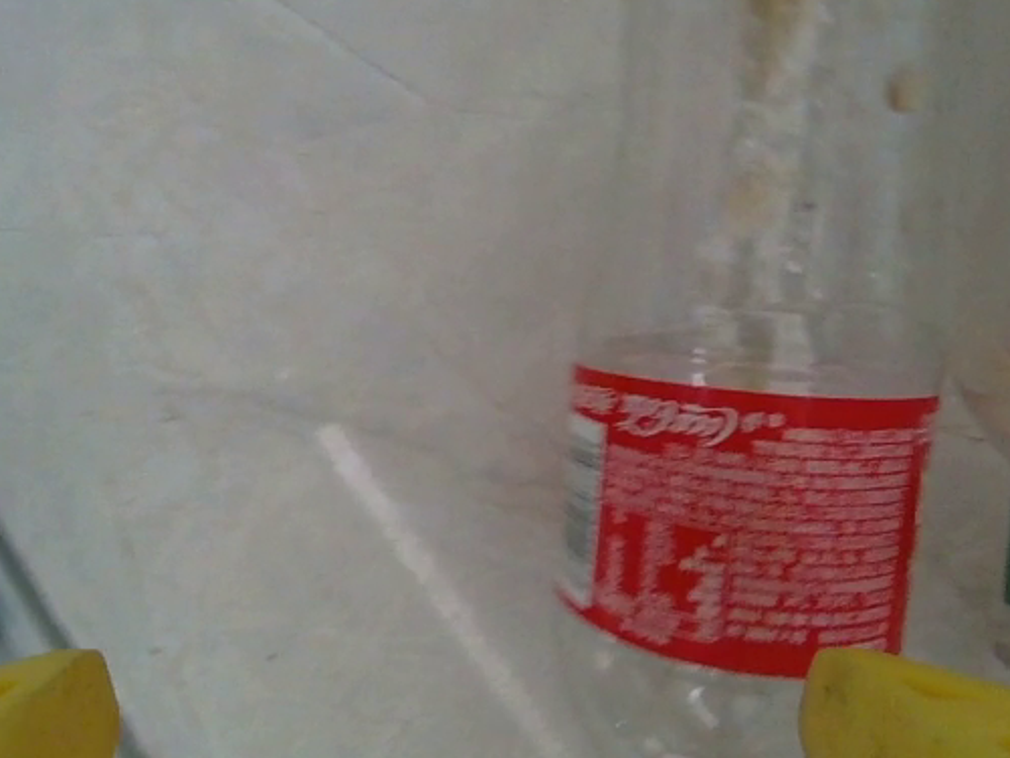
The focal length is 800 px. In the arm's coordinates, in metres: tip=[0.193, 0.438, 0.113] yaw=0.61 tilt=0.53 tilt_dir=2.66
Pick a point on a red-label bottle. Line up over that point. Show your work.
Red-label bottle: at (750, 532)
Spot straight below the gripper: (565, 544)
Gap right in the picture ≈ 0.036 m
Gap up in the picture ≈ 0.014 m
Picture right, in the arm's axes = (cos(yaw), sin(yaw)) = (cos(0.61), sin(0.61)) = (0.820, 0.573)
Picture up, in the arm's axes = (-sin(yaw), cos(yaw)) = (-0.573, 0.820)
Move = gap right × picture right + gap up × picture up = 0.036 × (0.820, 0.573) + 0.014 × (-0.573, 0.820) = (0.021, 0.032) m
Target = tip + move = (0.193, 0.438) + (0.021, 0.032) = (0.214, 0.470) m
Distance to move = √(0.021² + 0.032²) = 0.038 m
Lined up to begin with (within 0.02 m)? 0.038 ≥ 0.02, so no
